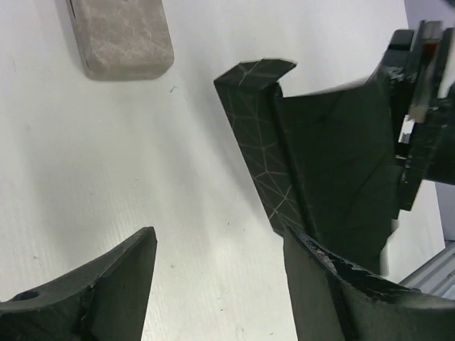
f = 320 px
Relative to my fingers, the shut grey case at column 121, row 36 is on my left.
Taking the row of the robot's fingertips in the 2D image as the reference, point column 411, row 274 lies below it.
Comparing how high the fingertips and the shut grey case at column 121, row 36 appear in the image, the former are lower.
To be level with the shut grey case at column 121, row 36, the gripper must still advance 0.152 metres.
